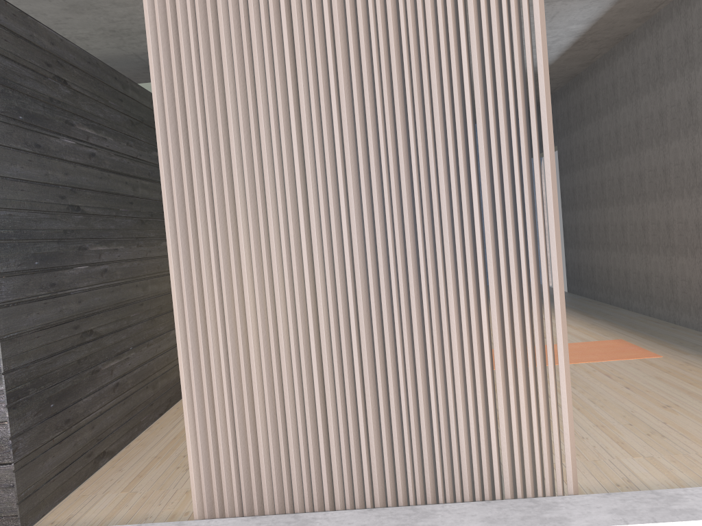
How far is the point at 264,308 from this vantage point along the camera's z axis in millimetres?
1760

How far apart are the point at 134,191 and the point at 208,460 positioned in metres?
2.37

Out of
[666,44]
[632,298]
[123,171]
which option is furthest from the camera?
[632,298]

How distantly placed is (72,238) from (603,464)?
2.61m

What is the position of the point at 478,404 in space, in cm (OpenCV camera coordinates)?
(36, 40, 173)

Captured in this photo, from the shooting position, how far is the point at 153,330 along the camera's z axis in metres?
3.85

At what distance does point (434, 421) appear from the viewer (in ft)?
5.70

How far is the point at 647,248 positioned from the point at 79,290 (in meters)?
5.15

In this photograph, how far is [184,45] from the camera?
1.71m

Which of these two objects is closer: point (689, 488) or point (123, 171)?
point (689, 488)

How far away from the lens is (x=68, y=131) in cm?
298

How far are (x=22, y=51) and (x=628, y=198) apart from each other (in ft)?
18.4

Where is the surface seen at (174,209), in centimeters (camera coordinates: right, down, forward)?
(-51, -16, 176)

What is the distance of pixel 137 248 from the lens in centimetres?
371

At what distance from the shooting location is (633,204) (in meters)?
6.16

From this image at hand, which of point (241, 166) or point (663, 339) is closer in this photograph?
point (241, 166)

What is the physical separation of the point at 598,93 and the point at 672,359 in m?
3.70

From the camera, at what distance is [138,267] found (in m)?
3.69

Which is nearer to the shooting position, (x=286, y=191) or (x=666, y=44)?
(x=286, y=191)

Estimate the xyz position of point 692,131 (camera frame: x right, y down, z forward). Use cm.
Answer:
(276, -107, 493)

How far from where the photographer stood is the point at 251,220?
5.68 feet

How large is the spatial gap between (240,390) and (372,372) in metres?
0.39

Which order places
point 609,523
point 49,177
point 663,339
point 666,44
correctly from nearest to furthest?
1. point 609,523
2. point 49,177
3. point 663,339
4. point 666,44
